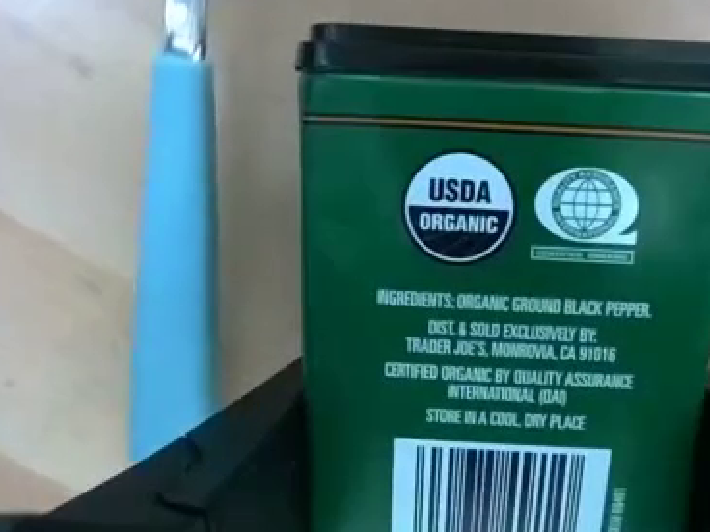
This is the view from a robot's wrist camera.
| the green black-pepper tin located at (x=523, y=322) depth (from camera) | 0.08 meters |
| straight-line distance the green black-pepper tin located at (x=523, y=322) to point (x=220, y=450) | 0.04 meters |
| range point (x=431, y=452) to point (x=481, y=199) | 0.03 meters |
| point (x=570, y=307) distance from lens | 0.07 meters |
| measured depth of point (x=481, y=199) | 0.07 meters |
